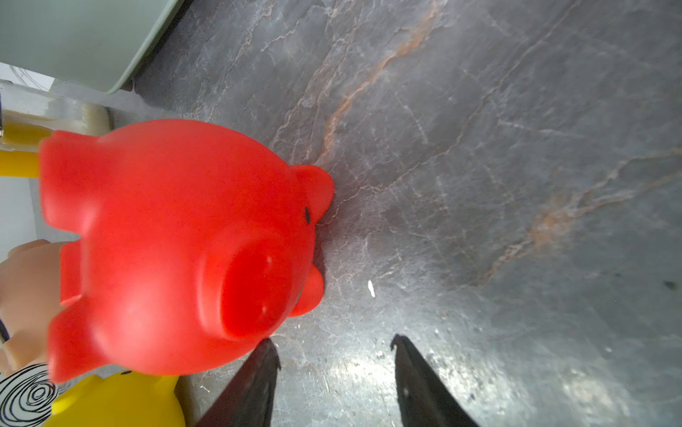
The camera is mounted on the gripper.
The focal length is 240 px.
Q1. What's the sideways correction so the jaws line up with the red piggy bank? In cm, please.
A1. 4.5 centimetres left

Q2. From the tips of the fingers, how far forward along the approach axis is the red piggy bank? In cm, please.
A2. 0.5 centimetres

